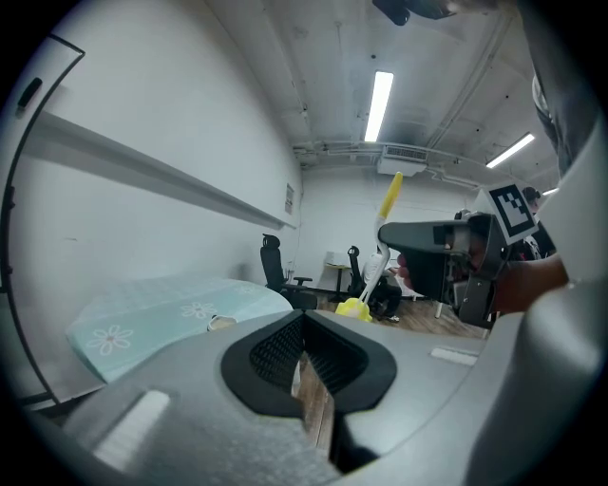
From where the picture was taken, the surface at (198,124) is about 0.75 metres away.
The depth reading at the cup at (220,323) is 0.41 metres.
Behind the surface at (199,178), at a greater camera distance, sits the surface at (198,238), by 0.21 metres.
